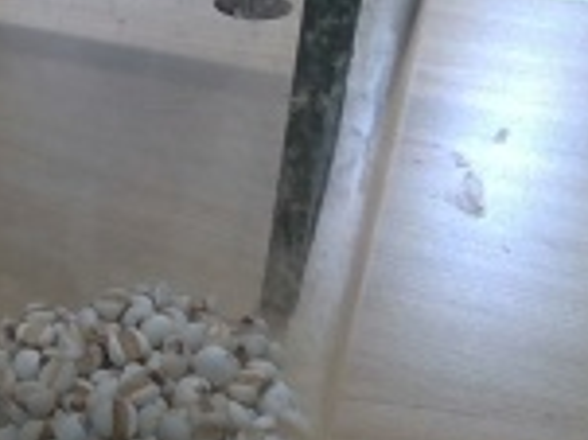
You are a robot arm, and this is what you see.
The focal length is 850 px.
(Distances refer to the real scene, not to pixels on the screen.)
The vector from the spot at (173, 371) to the spot at (523, 313) has a length of 186 millimeters.
Of the spot at (305, 422) and the spot at (523, 313), the one sitting further away is the spot at (523, 313).
The estimated depth of the spot at (352, 161) from the camera is 91 millimeters.
In camera coordinates, the spot at (5, 375) has a depth of 89 millimeters.
The distance from the camera to the spot at (227, 110) is 78 millimeters.
The z-distance from the camera to the spot at (142, 414) is 94 millimeters.
In this image, the depth of the spot at (173, 371) is roughly 92 millimeters.
The straight-line distance between the spot at (227, 110) and the spot at (305, 422) is 51 millimeters.
